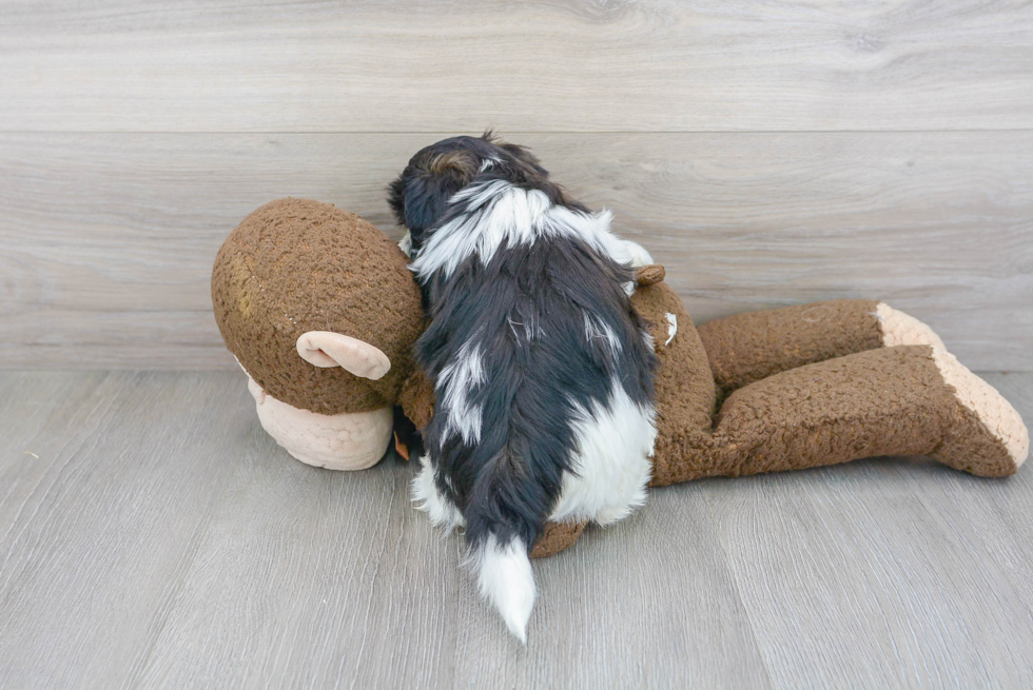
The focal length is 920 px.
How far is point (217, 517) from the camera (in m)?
0.592
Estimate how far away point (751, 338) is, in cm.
67.8
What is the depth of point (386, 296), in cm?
56.7
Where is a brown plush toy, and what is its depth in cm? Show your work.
Location: (699, 371)
Edges: (218, 295), (1021, 428)
Span in pixels = sqrt((1021 - 218)^2 + (428 - 295)^2) = 814 px
True span ≈ 53.0 cm
Depth = focal length * true span / span in pixels = 920 * 53.0 / 814 = 59.9 cm
